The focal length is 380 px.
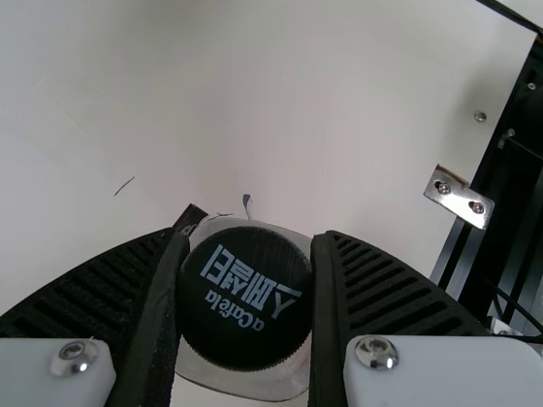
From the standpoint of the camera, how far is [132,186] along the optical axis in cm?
33.6

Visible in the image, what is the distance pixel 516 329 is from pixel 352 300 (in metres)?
0.307

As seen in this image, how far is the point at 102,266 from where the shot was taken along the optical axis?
3.98 inches

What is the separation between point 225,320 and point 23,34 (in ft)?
1.286

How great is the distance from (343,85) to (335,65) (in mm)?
25

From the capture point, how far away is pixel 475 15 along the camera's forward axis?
441 millimetres

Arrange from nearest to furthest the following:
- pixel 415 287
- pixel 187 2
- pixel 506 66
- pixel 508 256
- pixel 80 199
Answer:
pixel 415 287
pixel 80 199
pixel 508 256
pixel 187 2
pixel 506 66

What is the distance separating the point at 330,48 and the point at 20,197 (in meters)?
0.328

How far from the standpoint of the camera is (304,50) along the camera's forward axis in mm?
397

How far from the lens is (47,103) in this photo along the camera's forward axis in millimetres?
345

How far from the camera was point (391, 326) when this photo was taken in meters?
0.081

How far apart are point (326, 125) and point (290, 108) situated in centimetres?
4.0

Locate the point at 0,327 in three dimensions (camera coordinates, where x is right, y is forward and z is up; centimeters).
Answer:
(-5.6, 7.8, -2.6)

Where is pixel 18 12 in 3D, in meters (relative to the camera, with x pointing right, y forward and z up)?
(-0.243, 0.365, 0.184)

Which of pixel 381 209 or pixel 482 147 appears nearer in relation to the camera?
pixel 381 209

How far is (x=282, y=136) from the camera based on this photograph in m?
0.368

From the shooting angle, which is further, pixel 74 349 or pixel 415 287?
pixel 415 287

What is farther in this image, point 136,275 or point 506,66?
point 506,66

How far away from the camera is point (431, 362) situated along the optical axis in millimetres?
64

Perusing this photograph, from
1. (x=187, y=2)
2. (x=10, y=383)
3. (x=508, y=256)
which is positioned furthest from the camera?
(x=187, y=2)

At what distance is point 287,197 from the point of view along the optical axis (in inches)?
13.86

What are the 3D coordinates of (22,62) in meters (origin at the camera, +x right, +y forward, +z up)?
(-0.231, 0.352, 0.131)

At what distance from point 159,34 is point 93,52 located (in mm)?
66
